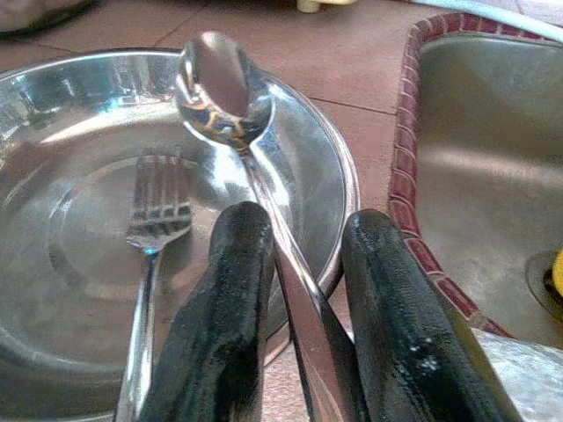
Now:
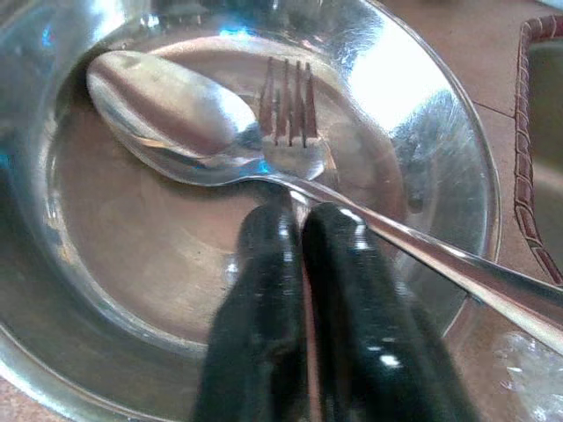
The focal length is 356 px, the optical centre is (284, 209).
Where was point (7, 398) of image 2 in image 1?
out of view
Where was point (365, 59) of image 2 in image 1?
hidden
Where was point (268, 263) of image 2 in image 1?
on the gripper
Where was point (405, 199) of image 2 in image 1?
hidden
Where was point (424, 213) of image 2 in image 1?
hidden
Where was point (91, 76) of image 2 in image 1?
out of view
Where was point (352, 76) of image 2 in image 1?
hidden
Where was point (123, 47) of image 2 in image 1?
out of view
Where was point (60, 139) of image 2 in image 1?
out of view
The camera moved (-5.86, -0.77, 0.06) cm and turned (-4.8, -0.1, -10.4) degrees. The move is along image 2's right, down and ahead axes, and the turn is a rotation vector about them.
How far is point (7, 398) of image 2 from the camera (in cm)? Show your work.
In image 1: out of view, so can't triangulate
Depth ≈ 8.5 cm
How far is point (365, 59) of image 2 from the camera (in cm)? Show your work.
In image 1: hidden, so can't triangulate
Depth ≈ 17.1 cm
